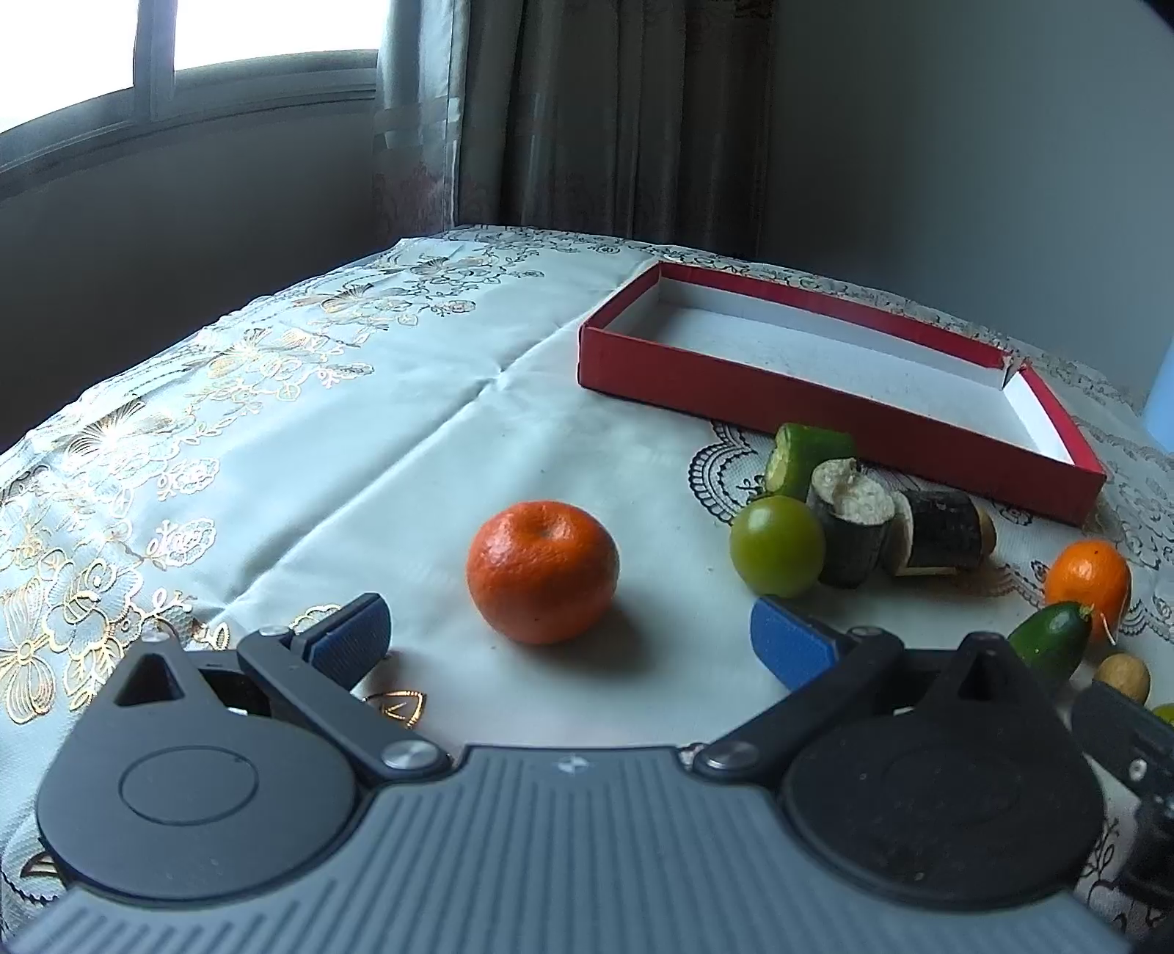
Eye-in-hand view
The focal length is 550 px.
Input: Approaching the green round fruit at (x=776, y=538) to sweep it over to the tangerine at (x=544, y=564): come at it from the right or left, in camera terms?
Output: right
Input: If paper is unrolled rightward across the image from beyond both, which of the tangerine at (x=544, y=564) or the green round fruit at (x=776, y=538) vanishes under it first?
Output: the tangerine
